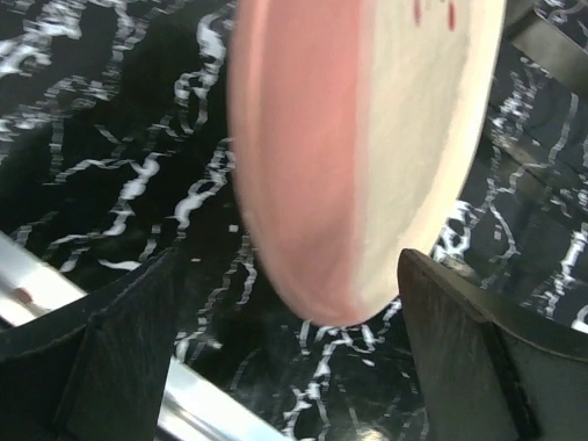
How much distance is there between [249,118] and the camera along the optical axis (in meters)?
0.12

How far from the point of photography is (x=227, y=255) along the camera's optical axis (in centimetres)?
28.2

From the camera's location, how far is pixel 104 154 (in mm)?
273

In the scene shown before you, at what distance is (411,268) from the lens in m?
0.14

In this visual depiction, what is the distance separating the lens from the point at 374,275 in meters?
0.19

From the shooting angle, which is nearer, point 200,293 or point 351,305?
point 351,305

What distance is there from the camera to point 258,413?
0.27m

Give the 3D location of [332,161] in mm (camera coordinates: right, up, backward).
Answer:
(13, 20, -152)

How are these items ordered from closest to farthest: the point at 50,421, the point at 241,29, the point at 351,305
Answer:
the point at 50,421
the point at 241,29
the point at 351,305

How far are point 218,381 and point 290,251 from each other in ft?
0.50

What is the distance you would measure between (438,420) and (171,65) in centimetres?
26.4

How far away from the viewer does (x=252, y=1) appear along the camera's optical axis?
108 mm

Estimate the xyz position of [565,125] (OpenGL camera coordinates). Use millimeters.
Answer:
(231, 80, -379)

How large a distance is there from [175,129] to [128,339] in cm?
20.9

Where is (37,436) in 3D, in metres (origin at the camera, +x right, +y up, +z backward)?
(-0.037, -0.031, -0.066)

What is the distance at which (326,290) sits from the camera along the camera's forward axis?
0.546 ft

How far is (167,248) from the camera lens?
0.895 feet

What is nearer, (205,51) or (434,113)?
(434,113)

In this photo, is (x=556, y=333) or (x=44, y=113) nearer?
(x=556, y=333)

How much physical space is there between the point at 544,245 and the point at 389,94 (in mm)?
246

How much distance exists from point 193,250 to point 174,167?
5.3 centimetres

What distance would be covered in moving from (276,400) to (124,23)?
257 millimetres

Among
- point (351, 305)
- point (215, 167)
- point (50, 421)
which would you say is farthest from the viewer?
point (215, 167)
